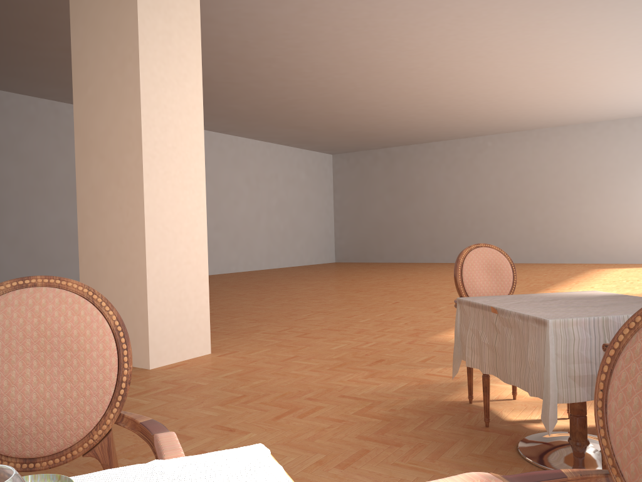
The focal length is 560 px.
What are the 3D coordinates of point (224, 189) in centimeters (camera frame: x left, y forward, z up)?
(277, 1591, 167)

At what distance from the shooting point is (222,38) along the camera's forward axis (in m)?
8.35

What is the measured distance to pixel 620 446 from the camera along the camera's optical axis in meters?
0.83

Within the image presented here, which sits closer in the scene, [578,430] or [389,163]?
[578,430]

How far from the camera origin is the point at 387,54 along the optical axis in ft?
30.5

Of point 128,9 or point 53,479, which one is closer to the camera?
point 53,479

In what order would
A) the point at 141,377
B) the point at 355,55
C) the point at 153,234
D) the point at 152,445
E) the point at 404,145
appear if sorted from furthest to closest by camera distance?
the point at 404,145, the point at 355,55, the point at 153,234, the point at 141,377, the point at 152,445

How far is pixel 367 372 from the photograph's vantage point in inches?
159

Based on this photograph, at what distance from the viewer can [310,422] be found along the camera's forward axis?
3002 millimetres

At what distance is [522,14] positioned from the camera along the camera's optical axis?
7744 mm

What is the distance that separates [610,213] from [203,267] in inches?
557

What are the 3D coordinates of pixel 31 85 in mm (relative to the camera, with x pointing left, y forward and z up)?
(5493, 10554, 3074)

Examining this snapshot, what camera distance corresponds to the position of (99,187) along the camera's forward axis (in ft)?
15.1

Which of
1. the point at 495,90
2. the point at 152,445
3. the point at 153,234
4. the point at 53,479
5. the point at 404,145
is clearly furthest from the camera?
the point at 404,145

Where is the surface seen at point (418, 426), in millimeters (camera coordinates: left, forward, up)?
(-507, 2889, -927)

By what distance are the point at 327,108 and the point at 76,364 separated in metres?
12.5

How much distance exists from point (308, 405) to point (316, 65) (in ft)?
25.3

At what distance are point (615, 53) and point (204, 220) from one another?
833 cm

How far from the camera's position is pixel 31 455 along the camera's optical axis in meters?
1.17

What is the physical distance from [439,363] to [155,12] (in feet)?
11.6

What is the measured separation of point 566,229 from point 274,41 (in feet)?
37.2

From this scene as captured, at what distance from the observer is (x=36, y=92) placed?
11046 mm
